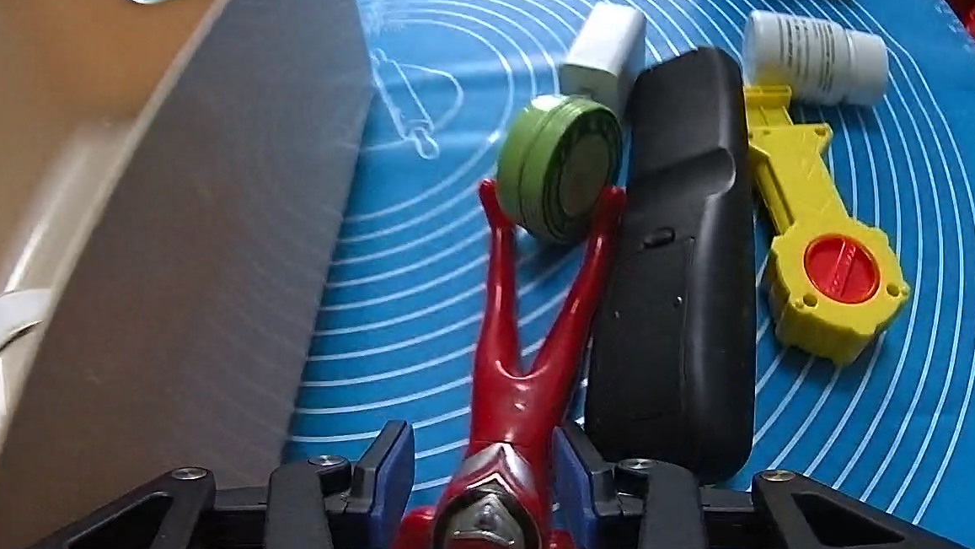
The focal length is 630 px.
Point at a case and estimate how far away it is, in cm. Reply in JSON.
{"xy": [682, 257], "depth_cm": 17.5}
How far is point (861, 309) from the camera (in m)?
0.165
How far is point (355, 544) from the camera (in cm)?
9.2
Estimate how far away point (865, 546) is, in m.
0.063
